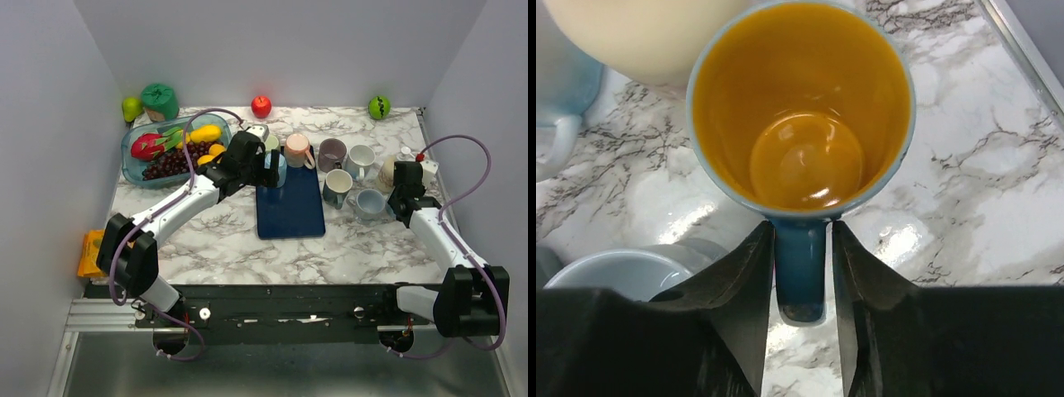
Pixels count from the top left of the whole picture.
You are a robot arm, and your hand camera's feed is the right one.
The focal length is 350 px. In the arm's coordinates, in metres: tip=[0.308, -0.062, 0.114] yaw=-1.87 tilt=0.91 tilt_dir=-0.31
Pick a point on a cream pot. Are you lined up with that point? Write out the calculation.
Cream pot: at (644, 10)
Spot straight below the gripper: (803, 229)
Gap right in the picture: about -0.055 m
Gap up in the picture: about 0.078 m
Picture right, in the arm's axes = (cos(yaw), sin(yaw)) = (cos(-1.87), sin(-1.87)) = (-0.295, -0.956)
Picture up, in the arm's axes = (-sin(yaw), cos(yaw)) = (0.956, -0.295)
Move = gap right * picture right + gap up * picture up = -0.055 * (-0.295, -0.956) + 0.078 * (0.956, -0.295) = (0.091, 0.030) m
New position = tip + move = (0.308, -0.062) + (0.091, 0.030) = (0.399, -0.032) m
Length of the move = sqrt(0.091^2 + 0.030^2) = 0.096 m
Lined up (within 0.02 m)? 0.096 >= 0.02, so no
